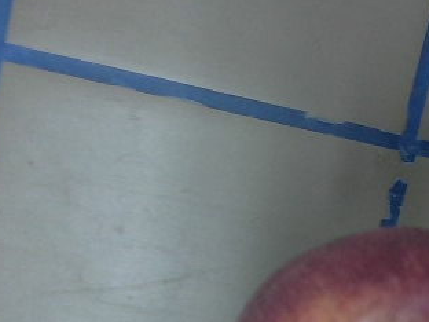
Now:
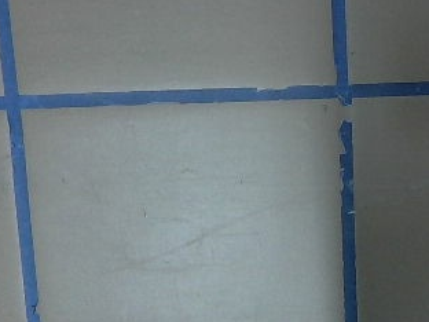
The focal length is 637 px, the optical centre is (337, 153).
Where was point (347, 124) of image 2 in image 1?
[401, 185]
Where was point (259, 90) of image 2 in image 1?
[307, 116]
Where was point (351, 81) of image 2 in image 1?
[420, 136]
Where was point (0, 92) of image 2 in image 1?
out of view
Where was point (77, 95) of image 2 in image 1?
[80, 62]
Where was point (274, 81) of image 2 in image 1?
[327, 111]
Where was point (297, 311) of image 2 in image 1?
out of view
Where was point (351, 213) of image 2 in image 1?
hidden
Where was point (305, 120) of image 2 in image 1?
[352, 168]
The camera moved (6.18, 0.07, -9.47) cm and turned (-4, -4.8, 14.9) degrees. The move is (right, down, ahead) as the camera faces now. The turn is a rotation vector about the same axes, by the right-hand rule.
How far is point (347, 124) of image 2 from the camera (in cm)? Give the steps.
Match in image 1: (401, 185)
Lens distortion: small
With the camera's turn undone = (401, 185) rotated by (4, 4.8, -14.9) degrees = (455, 116)
Shift in x = 455 - 347 = 108 px
Pixels from centre = 455 - 337 = 118 px
Depth = (focal length * move right - pixels from centre * move ahead) / shift = (637 * 6.18 - 118 * (-9.47)) / 108 = (3936.66 - (-1117.46)) / 108 = 5054.12 / 108 = 46.8 cm
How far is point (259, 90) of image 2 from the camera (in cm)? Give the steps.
Match in image 1: (307, 116)
Lens distortion: small
With the camera's turn undone = (307, 116) rotated by (4, 4.8, -14.9) degrees = (345, 74)
Shift in x = 345 - 259 = 86 px
Pixels from centre = 345 - 337 = 8 px
Depth = (focal length * move right - pixels from centre * move ahead) / shift = (637 * 6.18 - 8 * (-9.47)) / 86 = (3936.66 - (-75.76)) / 86 = 4012.42 / 86 = 46.7 cm
